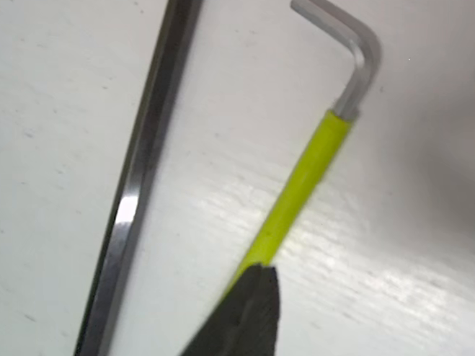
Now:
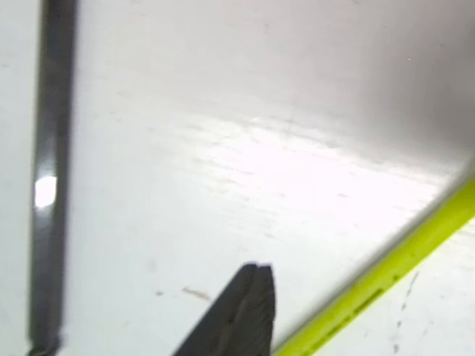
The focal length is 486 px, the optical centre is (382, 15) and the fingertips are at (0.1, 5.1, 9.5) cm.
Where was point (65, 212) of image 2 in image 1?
[135, 248]
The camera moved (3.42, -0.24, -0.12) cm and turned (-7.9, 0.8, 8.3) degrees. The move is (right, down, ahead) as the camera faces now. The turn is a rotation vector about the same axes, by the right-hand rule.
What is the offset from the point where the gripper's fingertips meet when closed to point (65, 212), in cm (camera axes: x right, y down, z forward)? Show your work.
Same point in image 1: (135, 248)
Lens distortion: small
Corrected for the turn = (135, 248) rotated by (7.9, -0.8, -8.3) degrees = (171, 203)
Disparity in x = 171 − 65 = 106 px
Pixels from centre = 171 − 382 = -211 px
Depth = (focal length × move right − pixels from centre × move ahead) ÷ disparity = (486 × 3.42 − (-211) × (-0.12)) ÷ 106 = (1662.12 − 25.32) ÷ 106 = 1636.8 ÷ 106 = 15.4 cm
Right of the camera ≈ -10.1 cm
Down from the camera ≈ 5.8 cm
Offset = (right, down, depth) − fingertips = (-10.1, 5.8, 15.4) − (0.1, 5.1, 9.5) = (-10.2, 0.7, 5.9) cm
Would closing now pinch that exact spot? no
